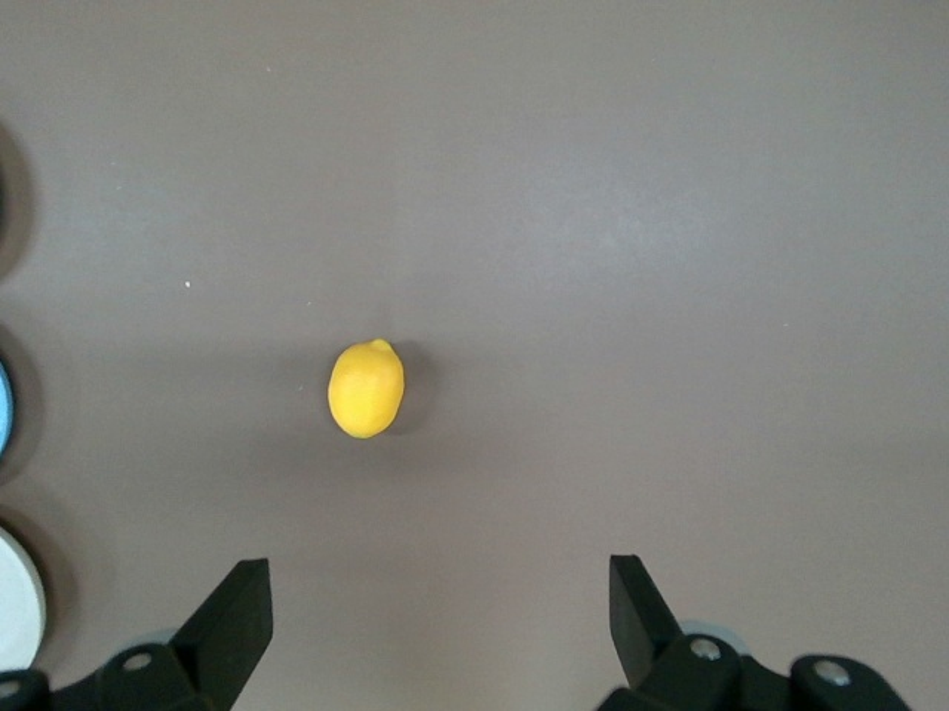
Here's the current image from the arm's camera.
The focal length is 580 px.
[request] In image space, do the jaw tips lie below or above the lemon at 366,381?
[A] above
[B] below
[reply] [B]
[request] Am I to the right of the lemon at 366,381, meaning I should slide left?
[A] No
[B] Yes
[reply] [B]
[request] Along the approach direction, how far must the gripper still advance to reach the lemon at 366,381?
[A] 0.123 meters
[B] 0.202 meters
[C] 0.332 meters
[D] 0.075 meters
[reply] [C]
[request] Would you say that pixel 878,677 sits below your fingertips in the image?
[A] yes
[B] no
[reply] [A]
